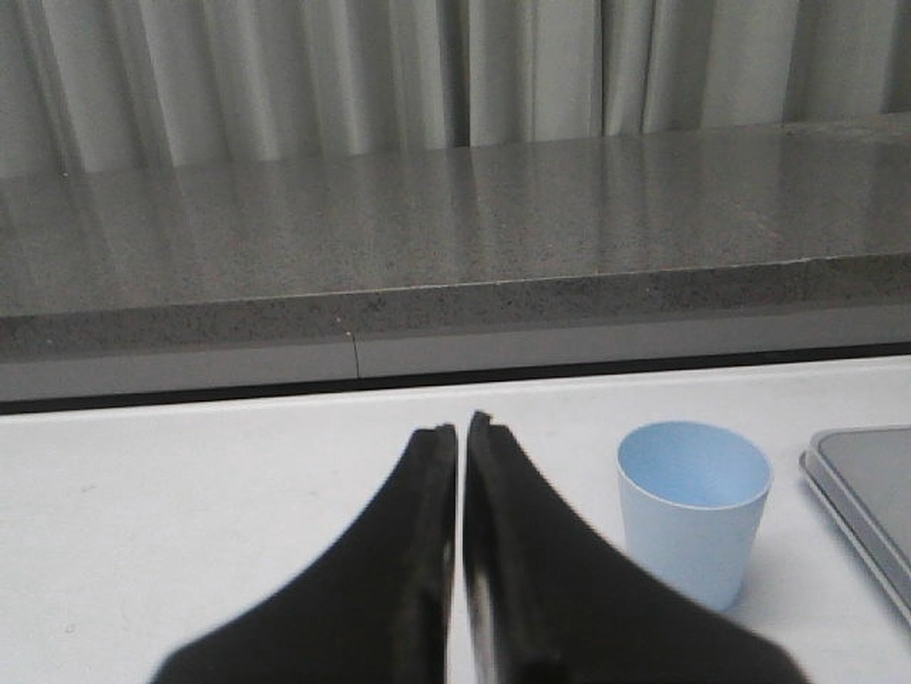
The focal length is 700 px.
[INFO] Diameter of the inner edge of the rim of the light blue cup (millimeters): 70
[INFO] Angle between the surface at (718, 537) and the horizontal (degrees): 84
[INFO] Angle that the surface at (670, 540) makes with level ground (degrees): 84
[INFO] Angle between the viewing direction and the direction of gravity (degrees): 63
